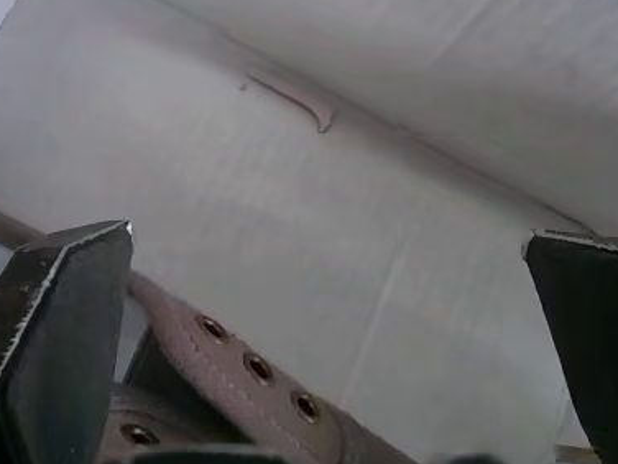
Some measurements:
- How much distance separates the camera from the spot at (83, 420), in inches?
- 3.0 inches.
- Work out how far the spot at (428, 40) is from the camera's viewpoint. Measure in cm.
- 16.9 centimeters.
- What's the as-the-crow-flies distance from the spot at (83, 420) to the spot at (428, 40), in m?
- 0.131 meters.
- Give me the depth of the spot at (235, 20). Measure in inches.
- 7.9 inches.
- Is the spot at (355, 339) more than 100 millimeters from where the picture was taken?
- Yes.
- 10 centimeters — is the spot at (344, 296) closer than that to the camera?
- No.
